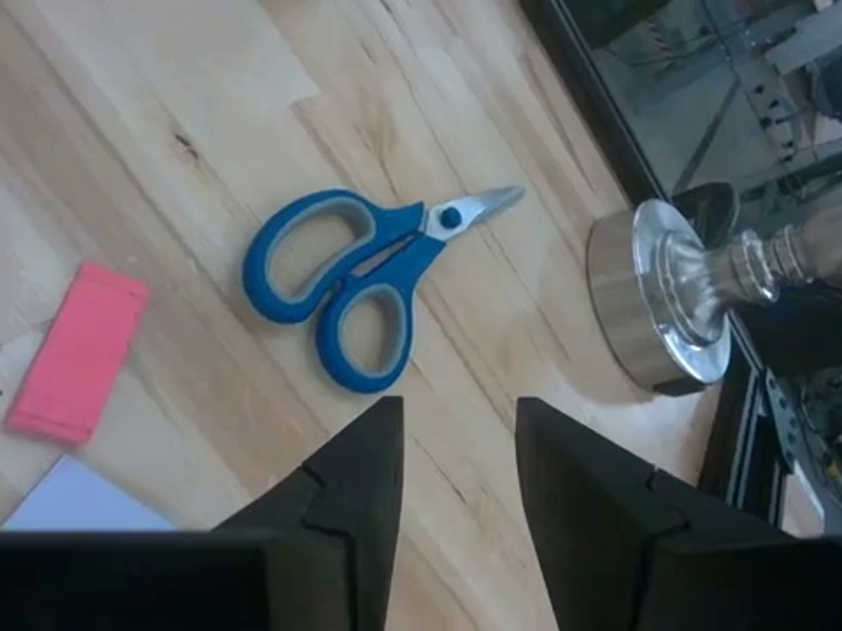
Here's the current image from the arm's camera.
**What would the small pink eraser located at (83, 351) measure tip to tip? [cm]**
4.7 cm

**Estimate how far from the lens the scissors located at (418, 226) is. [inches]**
9.8 in

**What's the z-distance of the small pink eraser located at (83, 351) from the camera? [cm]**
15.1 cm

